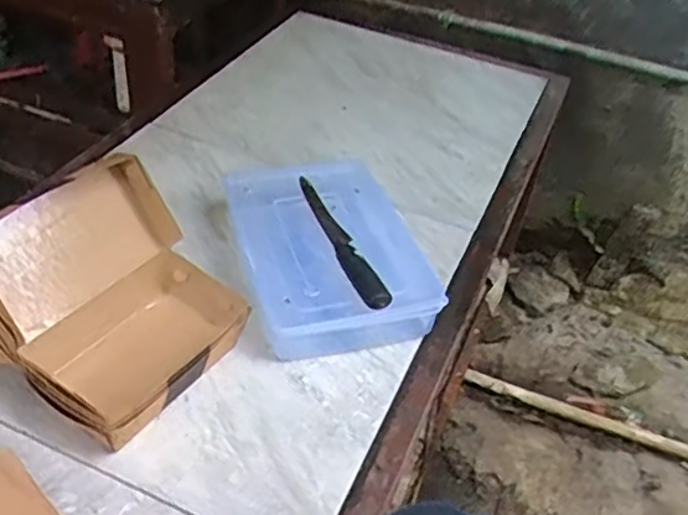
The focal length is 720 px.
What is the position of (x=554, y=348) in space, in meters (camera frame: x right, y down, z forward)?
(0.487, 0.211, 1.670)

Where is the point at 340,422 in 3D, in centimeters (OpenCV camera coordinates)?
(-0.4, 15.7, 68.0)

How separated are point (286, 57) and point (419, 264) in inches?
23.04

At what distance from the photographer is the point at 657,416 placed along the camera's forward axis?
158.9 centimetres

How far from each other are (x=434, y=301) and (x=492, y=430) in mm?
777

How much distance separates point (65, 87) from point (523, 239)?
109.2cm

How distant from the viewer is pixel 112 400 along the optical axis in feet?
2.149

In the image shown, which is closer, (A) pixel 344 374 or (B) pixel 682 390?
(A) pixel 344 374

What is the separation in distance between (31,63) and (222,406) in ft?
3.824

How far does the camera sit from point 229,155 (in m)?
1.004

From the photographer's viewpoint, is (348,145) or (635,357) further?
(635,357)

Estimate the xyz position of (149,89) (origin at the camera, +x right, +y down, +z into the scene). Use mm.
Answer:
(-318, -275, 1169)

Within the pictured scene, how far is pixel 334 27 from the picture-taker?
1267mm

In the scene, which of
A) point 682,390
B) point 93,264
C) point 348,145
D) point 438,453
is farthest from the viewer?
point 682,390

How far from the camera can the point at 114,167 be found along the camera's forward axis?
68.9 centimetres

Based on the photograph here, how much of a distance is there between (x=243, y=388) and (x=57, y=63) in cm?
112.9

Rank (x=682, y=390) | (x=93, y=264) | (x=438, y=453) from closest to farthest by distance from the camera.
1. (x=93, y=264)
2. (x=438, y=453)
3. (x=682, y=390)

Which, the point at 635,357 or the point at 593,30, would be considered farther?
the point at 635,357

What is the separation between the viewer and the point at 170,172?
3.103ft

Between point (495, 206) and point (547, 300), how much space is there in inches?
32.81

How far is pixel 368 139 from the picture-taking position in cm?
105.1

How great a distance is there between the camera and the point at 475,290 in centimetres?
86.3

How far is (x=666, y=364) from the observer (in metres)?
1.658
